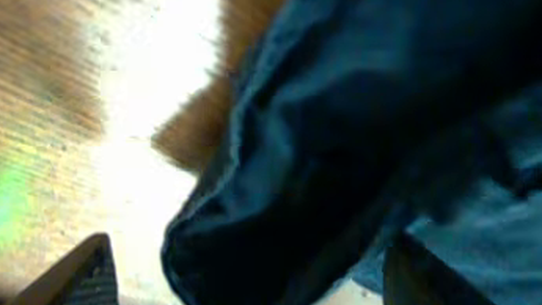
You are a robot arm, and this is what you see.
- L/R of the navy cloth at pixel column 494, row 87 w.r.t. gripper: Right
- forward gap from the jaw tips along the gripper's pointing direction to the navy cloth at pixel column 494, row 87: 15 mm
